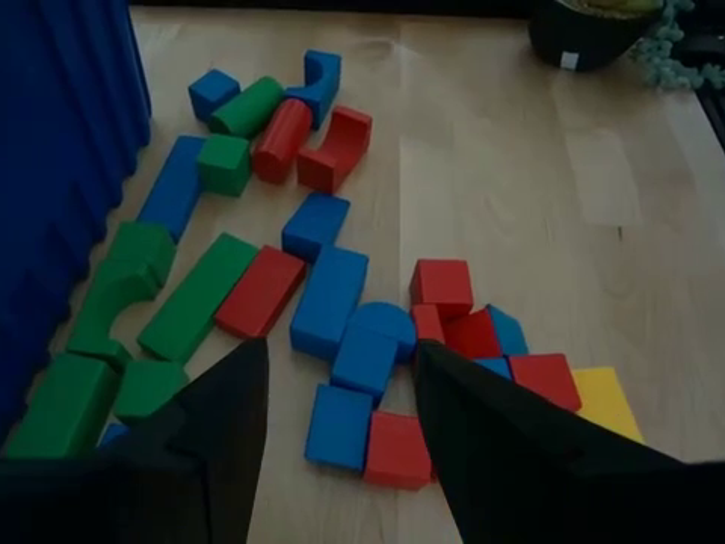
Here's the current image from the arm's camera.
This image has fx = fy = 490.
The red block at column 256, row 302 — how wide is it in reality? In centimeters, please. 3.3 centimeters wide.
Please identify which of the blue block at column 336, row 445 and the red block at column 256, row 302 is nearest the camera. Should be the blue block.
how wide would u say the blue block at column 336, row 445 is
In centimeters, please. About 2.9 centimeters across.
